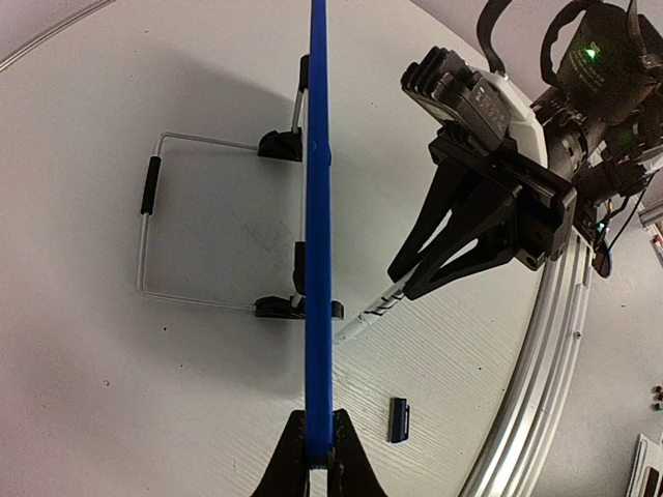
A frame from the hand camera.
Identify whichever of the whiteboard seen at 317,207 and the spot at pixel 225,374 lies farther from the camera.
the spot at pixel 225,374
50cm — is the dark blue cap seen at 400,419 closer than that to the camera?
yep
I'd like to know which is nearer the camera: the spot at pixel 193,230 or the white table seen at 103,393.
the white table seen at 103,393
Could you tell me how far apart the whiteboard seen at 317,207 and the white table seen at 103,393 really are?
25.4cm
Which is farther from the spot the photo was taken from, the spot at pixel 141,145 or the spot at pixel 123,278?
the spot at pixel 141,145
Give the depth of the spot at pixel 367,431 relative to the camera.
27.7cm
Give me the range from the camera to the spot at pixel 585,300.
41.5cm
